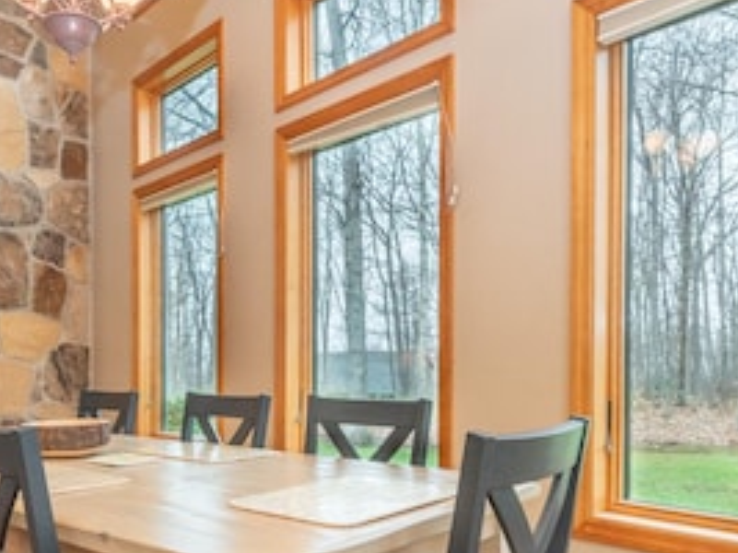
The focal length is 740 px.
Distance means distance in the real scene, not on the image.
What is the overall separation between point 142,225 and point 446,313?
2.26 meters

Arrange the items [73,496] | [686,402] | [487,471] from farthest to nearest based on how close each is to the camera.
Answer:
[686,402] → [73,496] → [487,471]

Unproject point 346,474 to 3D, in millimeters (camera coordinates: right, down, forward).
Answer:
(-62, 492, 1793)

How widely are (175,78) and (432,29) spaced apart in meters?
1.89

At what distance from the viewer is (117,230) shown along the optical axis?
4295 mm

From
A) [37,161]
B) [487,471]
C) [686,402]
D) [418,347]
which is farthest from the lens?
[37,161]

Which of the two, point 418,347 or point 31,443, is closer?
point 31,443

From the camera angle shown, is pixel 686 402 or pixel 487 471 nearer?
pixel 487 471

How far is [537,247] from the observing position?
2.41 m

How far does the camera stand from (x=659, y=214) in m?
2.31

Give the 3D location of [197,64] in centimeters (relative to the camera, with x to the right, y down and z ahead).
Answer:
(-93, -109, 401)

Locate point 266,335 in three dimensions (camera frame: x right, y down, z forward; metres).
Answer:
(-0.48, 0.28, 3.32)

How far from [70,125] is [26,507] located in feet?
12.6

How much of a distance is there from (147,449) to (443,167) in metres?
1.37

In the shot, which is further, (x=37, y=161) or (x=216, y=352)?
(x=37, y=161)

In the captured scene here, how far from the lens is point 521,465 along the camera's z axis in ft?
3.73

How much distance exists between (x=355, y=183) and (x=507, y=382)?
3.74 feet

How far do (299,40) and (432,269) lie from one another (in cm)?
130

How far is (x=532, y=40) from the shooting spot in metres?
2.50

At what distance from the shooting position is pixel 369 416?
7.29 feet

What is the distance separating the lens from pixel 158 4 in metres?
4.14

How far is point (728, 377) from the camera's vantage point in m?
2.13

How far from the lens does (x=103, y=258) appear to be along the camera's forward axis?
4.36 m
